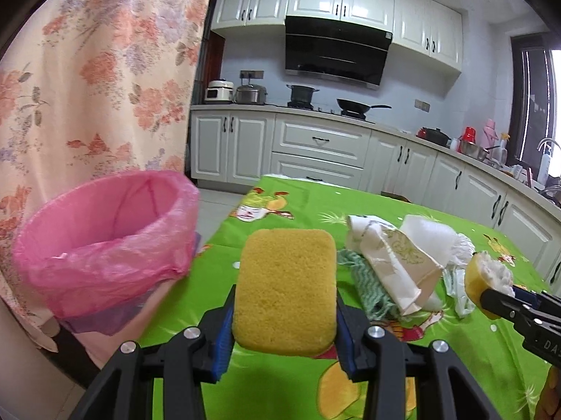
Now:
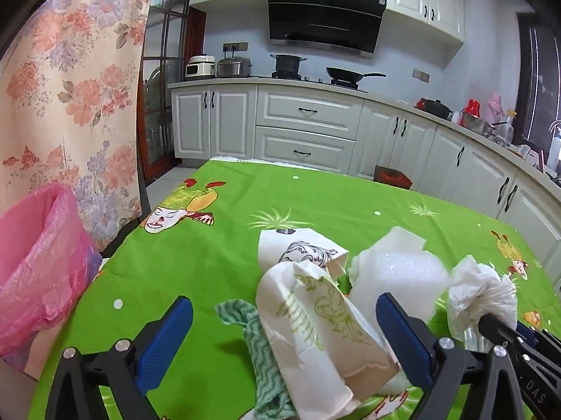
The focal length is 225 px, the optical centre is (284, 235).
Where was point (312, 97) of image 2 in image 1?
[324, 127]
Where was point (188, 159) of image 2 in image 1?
[204, 180]
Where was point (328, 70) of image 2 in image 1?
[339, 101]
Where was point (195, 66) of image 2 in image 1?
[215, 90]
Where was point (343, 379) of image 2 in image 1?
[415, 284]
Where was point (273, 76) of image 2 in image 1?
[288, 105]
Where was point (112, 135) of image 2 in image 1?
[167, 144]
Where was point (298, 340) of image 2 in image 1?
[391, 258]
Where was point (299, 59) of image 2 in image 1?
[312, 90]
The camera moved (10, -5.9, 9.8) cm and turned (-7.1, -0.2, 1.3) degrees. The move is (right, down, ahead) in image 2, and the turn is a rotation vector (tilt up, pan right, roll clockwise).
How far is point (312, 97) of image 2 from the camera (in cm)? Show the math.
In image 1: (324, 127)
Lens distortion: too large to triangulate
Estimated depth ≈ 130.8 cm
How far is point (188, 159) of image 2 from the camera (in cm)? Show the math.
In image 1: (204, 180)
Lens distortion: too large to triangulate
Estimated depth ≈ 178.6 cm
